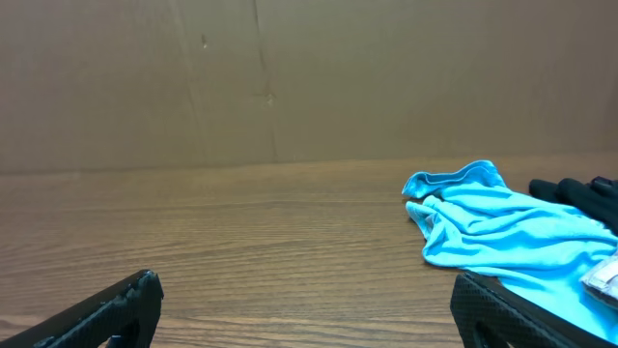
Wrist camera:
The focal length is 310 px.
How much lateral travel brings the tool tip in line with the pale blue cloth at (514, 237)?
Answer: right: 0.232 meters
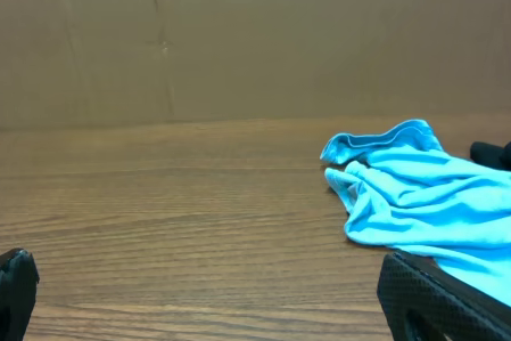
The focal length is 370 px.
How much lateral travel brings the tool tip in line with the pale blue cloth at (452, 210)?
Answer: right: 0.232 meters
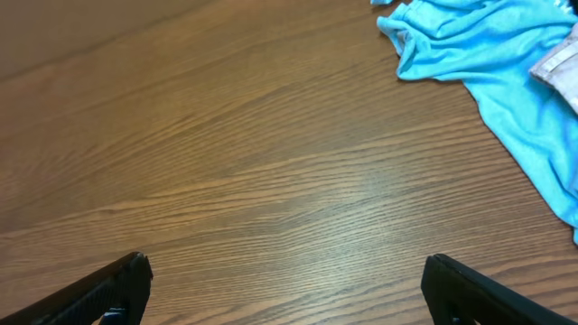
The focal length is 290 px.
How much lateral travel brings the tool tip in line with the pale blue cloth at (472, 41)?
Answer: right: 0.229 meters
